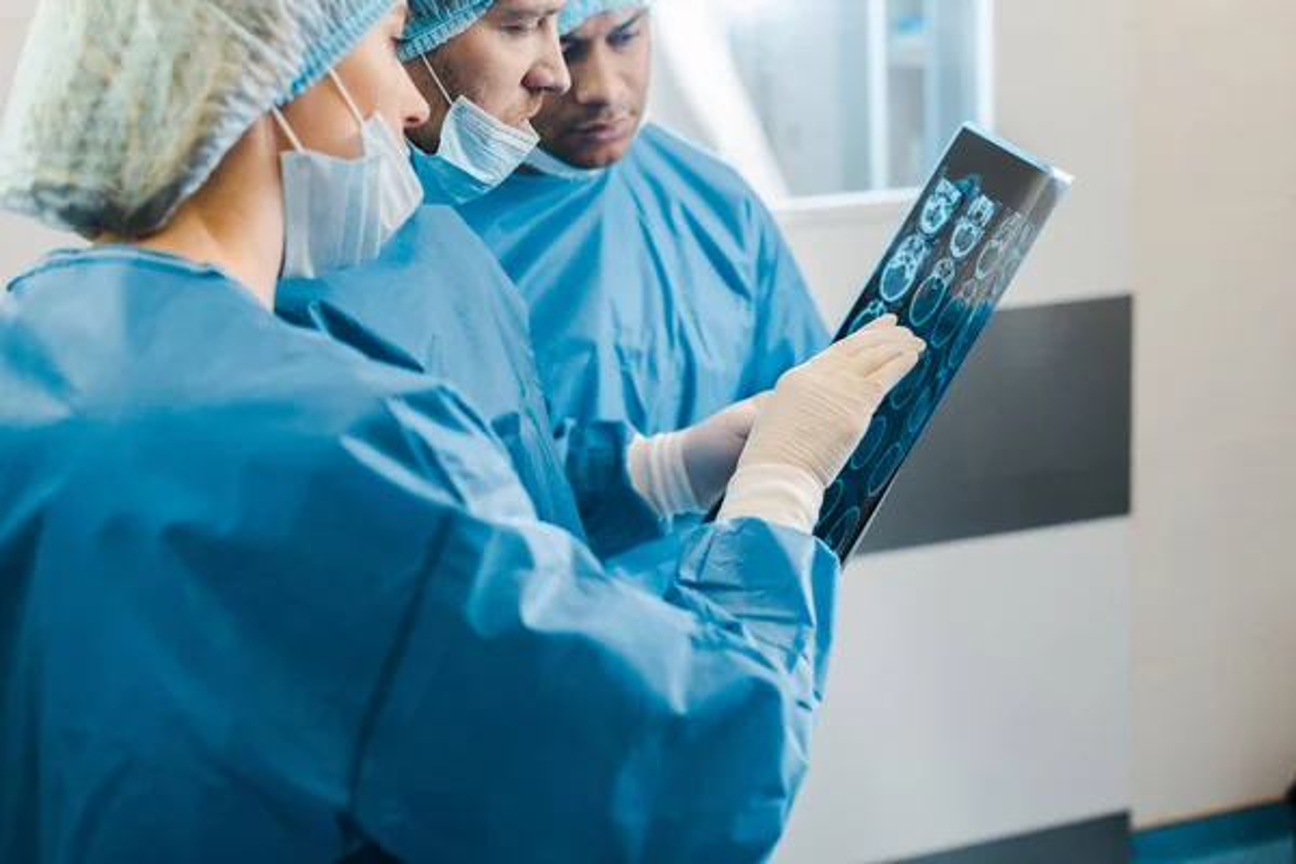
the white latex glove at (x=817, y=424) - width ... 8 centimetres
